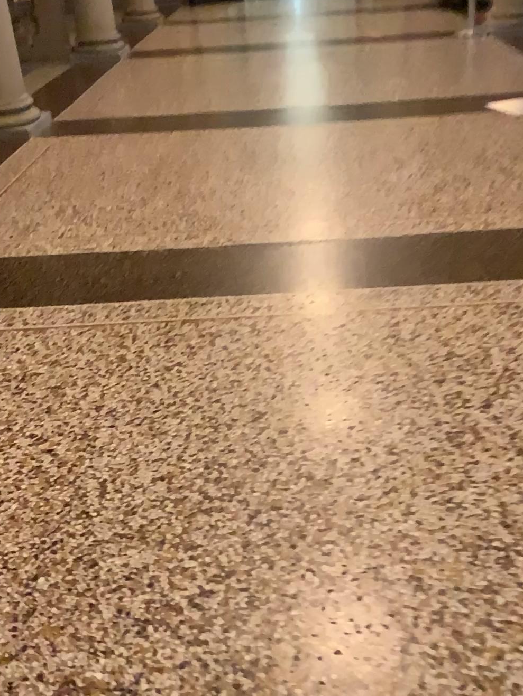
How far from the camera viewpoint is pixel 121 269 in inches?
133

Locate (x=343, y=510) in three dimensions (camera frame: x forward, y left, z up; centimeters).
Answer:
(196, -19, -38)

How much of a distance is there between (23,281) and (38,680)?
2038mm

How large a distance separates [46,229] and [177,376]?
5.33 ft

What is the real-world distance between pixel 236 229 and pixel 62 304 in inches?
35.8

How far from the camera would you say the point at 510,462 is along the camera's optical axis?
2.05 m

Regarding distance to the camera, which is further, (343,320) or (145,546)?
(343,320)

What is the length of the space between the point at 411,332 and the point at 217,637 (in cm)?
133

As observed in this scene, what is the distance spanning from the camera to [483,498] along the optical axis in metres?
1.95

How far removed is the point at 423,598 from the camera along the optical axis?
1.70m

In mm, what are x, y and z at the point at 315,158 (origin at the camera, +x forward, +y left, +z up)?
(4524, -296, 1031)

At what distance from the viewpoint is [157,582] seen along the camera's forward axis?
180 cm

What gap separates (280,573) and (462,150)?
3.24 metres

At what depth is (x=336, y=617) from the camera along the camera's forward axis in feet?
5.49

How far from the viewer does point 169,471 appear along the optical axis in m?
2.15

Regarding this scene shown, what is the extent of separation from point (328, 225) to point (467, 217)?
0.60 meters

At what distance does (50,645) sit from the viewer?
167cm

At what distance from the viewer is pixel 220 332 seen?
2800 mm

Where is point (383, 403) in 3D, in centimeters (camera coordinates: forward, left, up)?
(233, -34, -15)
